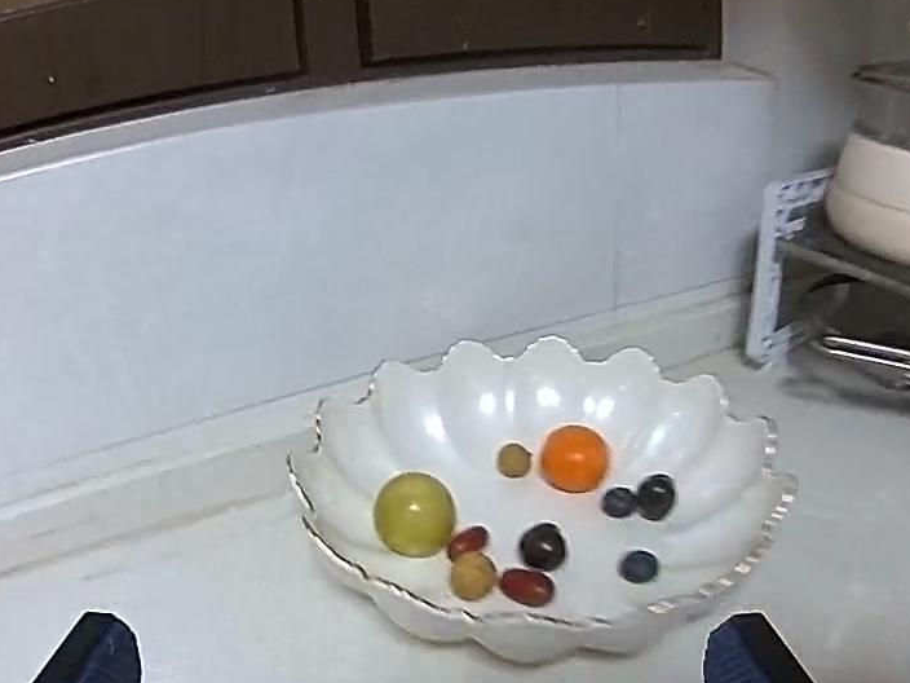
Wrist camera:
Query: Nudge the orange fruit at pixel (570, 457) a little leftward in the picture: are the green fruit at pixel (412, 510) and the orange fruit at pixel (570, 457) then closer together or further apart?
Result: closer together
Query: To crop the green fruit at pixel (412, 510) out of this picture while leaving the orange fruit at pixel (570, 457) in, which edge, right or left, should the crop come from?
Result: left
